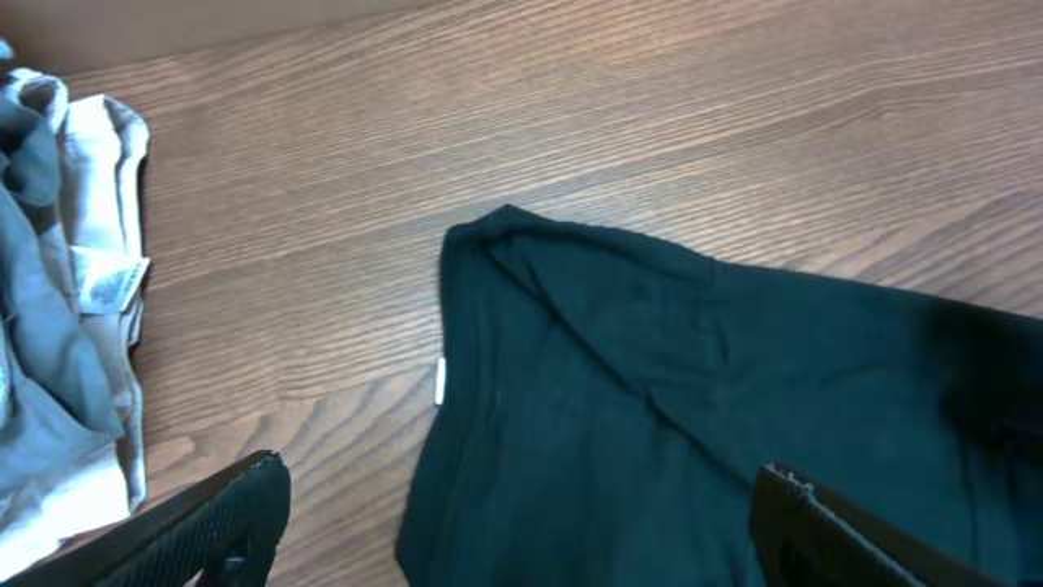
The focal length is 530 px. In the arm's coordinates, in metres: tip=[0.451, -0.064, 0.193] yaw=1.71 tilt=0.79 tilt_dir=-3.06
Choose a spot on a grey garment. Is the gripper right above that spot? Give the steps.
Grey garment: at (49, 344)
Going straight down, the gripper lands at: (499, 480)
Gap right in the image ≈ -0.188 m
Gap up in the image ≈ 0.051 m
Image right, in the arm's axes = (cos(yaw), sin(yaw)) = (cos(1.71), sin(1.71)) = (-0.139, 0.990)
Image up, in the arm's axes = (-sin(yaw), cos(yaw)) = (-0.990, -0.139)
Move = gap right * image right + gap up * image up = -0.188 * (-0.139, 0.990) + 0.051 * (-0.990, -0.139) = (-0.024, -0.193) m
New position = tip + move = (0.451, -0.064) + (-0.024, -0.193) = (0.427, -0.257) m
Distance to move = sqrt((-0.024)^2 + (-0.193)^2) = 0.194 m
Lined up (within 0.02 m)? 0.194 >= 0.02, so no
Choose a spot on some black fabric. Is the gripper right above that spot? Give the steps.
Black fabric: at (660, 367)
Going straight down, the gripper lands at: (499, 480)
Gap right in the image ≈ 0.092 m
Gap up in the image ≈ 0.062 m
Image right, in the arm's axes = (cos(yaw), sin(yaw)) = (cos(1.71), sin(1.71)) = (-0.139, 0.990)
Image up, in the arm's axes = (-sin(yaw), cos(yaw)) = (-0.990, -0.139)
Move = gap right * image right + gap up * image up = 0.092 * (-0.139, 0.990) + 0.062 * (-0.990, -0.139) = (-0.074, 0.082) m
New position = tip + move = (0.451, -0.064) + (-0.074, 0.082) = (0.377, 0.018) m
Distance to move = sqrt((-0.074)^2 + 0.082^2) = 0.110 m
Lined up (within 0.02 m)? 0.110 >= 0.02, so no
